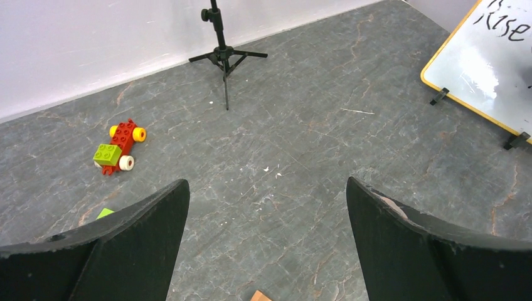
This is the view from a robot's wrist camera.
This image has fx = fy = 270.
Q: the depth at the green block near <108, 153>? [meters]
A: 0.460 meters
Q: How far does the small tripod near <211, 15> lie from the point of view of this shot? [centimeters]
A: 49.8 centimeters
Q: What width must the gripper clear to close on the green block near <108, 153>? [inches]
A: 1.5 inches
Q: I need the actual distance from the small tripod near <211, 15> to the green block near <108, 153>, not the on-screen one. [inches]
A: 12.1 inches
